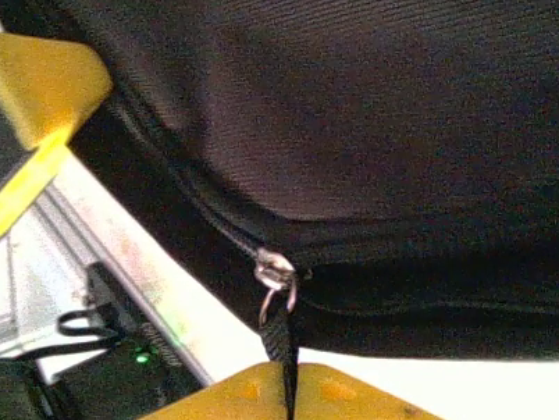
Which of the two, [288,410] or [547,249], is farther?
[547,249]

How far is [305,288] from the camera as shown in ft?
0.41

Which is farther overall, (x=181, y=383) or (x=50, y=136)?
(x=181, y=383)

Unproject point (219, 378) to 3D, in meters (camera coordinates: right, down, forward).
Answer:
(-0.037, 0.103, 0.338)

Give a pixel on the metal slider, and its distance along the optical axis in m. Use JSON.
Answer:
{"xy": [273, 269], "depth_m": 0.127}

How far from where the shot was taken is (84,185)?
0.42 metres

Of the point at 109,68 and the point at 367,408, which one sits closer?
the point at 367,408

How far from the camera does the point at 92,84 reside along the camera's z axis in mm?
155

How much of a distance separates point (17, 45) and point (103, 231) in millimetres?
288

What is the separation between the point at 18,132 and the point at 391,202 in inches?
3.63

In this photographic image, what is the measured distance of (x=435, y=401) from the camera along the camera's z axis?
211 mm

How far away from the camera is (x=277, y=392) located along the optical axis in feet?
0.26

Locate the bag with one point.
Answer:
[401, 29]

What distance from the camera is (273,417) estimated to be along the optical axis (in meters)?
0.07

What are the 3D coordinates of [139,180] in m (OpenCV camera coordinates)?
(-0.041, -0.009, 0.163)

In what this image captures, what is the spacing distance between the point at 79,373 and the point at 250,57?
0.962 ft

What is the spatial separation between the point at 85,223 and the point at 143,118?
1.030 ft

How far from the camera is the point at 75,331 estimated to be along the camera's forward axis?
0.42m

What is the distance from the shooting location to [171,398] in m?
0.37
